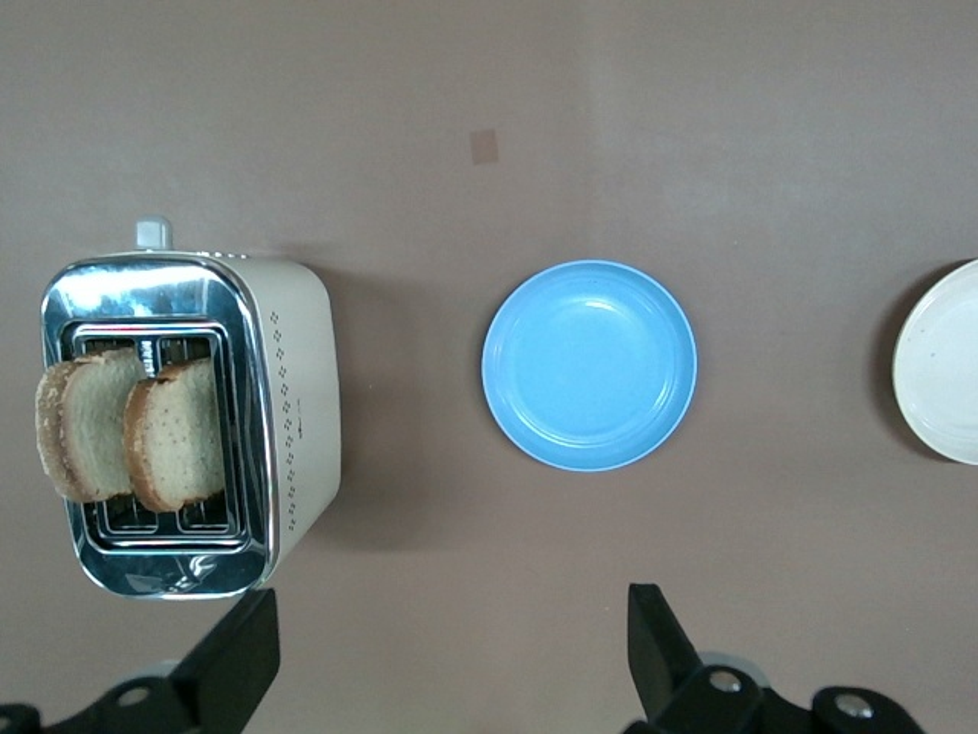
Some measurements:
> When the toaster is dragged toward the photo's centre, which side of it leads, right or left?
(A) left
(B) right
B
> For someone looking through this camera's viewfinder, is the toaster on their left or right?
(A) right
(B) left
B
